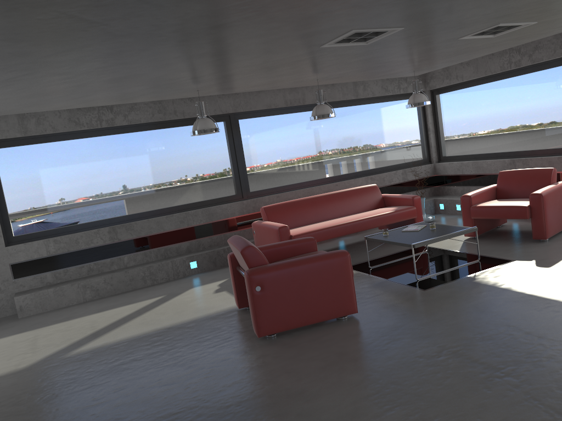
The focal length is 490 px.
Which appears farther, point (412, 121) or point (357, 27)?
point (412, 121)

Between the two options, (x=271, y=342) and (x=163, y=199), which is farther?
(x=163, y=199)

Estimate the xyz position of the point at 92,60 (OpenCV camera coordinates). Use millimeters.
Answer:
(-1480, -1183, 3822)

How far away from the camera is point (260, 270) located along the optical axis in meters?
4.49

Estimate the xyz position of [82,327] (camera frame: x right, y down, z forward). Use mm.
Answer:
(-2366, 1397, 5804)

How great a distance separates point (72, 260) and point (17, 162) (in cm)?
160

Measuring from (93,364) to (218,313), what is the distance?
145cm

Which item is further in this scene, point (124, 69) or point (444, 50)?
point (444, 50)

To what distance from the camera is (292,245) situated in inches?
219

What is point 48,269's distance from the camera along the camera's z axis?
7074mm

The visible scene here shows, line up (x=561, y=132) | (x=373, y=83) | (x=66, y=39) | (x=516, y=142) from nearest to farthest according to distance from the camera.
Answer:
(x=66, y=39) < (x=561, y=132) < (x=516, y=142) < (x=373, y=83)

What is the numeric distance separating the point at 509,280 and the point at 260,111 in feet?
16.3

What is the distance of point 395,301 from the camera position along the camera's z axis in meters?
5.05

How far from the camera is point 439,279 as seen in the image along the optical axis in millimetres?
5561

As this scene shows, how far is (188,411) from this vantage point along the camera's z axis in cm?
345

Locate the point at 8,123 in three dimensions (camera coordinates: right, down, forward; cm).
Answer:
(-379, -122, 677)

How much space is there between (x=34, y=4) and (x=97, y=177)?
523 centimetres

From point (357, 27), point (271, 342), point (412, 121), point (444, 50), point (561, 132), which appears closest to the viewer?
point (357, 27)

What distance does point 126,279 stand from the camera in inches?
285

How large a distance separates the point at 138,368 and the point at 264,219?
372 centimetres

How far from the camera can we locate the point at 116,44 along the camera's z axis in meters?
3.48

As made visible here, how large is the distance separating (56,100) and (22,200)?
2.30 m

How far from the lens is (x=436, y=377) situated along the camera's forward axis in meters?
3.40
